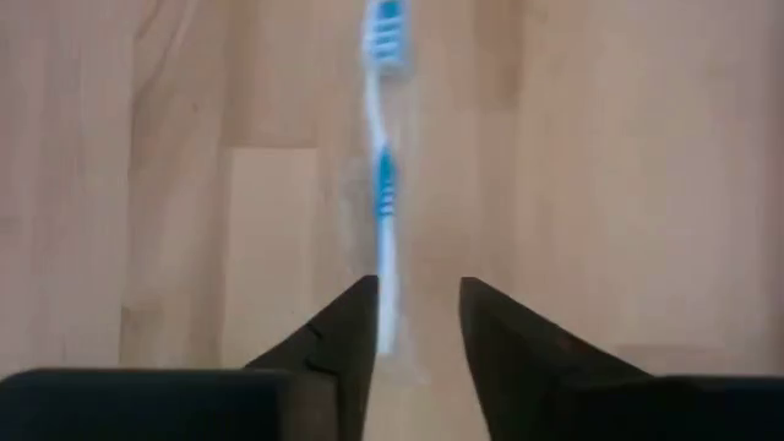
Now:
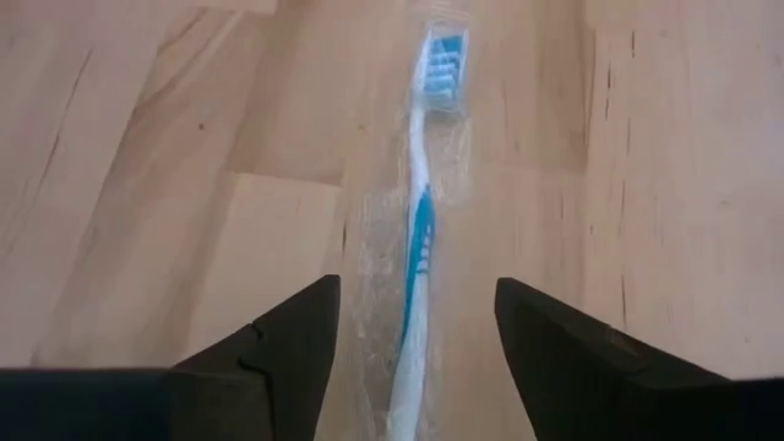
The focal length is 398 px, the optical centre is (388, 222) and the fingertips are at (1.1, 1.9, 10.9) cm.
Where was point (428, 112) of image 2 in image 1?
[380, 77]
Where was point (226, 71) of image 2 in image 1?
[201, 51]
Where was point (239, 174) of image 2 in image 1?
[234, 149]
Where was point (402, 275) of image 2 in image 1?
[372, 223]
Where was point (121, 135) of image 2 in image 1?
[130, 129]
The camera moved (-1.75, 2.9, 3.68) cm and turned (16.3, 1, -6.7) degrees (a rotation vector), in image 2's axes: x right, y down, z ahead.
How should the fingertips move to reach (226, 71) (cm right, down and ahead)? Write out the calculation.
Match in image 1: (201, 51)
Lens distortion: small
Without the rotation = (201, 51) rotated by (-16.3, -1, 6.7) degrees = (221, 154)
Shift in y = 154 - 71 = 83 px
Pixels from centre = 154 - 222 = -68 px
Depth = (focal length * move down - pixels from centre * move ahead) / shift = (398 * 2.9 - (-68) * 3.68) / 83 = (1154.2 - (-250.24)) / 83 = 1404.44 / 83 = 16.9 cm
Right of the camera = (x - centre x) * depth / focal length = (226 - 388) * 16.9 / 398 = -6.9 cm
Down from the camera = (y - centre y) * depth / focal length = (71 - 222) * 16.9 / 398 = -6.4 cm
From the fingertips = (right, down, depth) - fingertips = (-6.9, -6.4, 16.9) - (1.1, 1.9, 10.9) = (-8.0, -8.3, 6.0) cm
If I closed now, would that point be between the fingertips? no
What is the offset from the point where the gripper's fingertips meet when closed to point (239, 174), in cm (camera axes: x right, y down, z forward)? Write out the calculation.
Match in image 1: (234, 149)
Lens distortion: small
Without the rotation = (234, 149) rotated by (-16.3, -1, 6.7) degrees = (232, 245)
Shift in y = 245 - 174 = 71 px
Pixels from centre = 245 - 222 = 23 px
Depth = (focal length * move down - pixels from centre * move ahead) / shift = (398 * 2.9 - 23 * 3.68) / 71 = (1154.2 - 84.64) / 71 = 1069.56 / 71 = 15.1 cm
Right of the camera = (x - centre x) * depth / focal length = (239 - 388) * 15.1 / 398 = -5.7 cm
Down from the camera = (y - centre y) * depth / focal length = (174 - 222) * 15.1 / 398 = -1.8 cm
From the fingertips = (right, down, depth) - fingertips = (-5.7, -1.8, 15.1) - (1.1, 1.9, 10.9) = (-6.8, -3.7, 4.2) cm
If I closed now, would that point be between the fingertips? no
